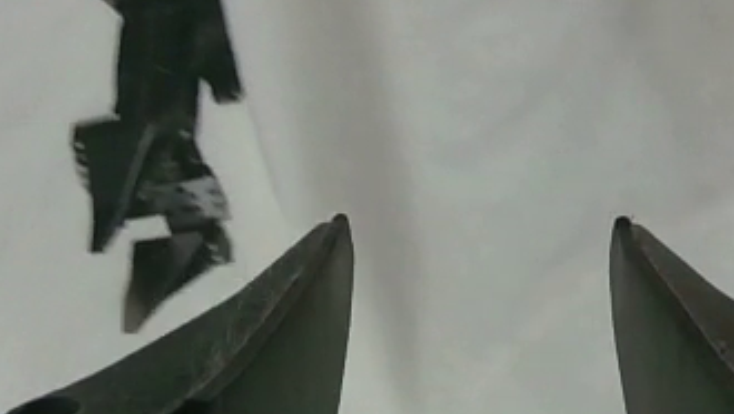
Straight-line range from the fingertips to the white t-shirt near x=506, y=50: 0.129m.
